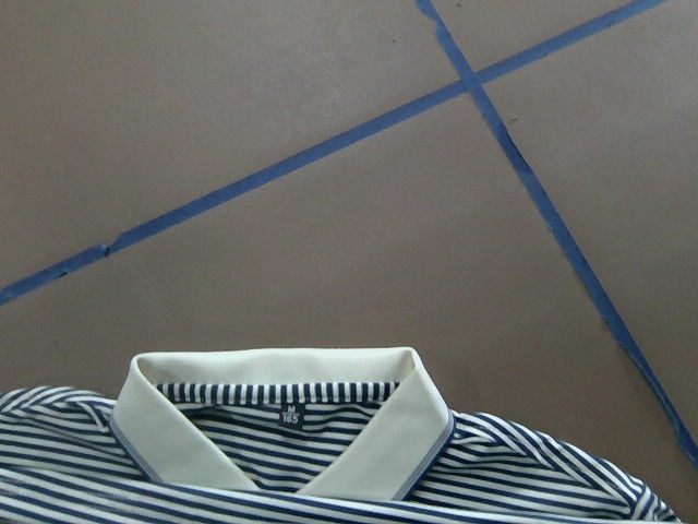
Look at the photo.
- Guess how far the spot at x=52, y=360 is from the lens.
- approx. 309 millimeters
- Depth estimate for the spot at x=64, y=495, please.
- approx. 278 millimeters
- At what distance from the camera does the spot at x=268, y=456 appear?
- approx. 291 millimeters
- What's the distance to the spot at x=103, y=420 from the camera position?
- approx. 290 millimeters
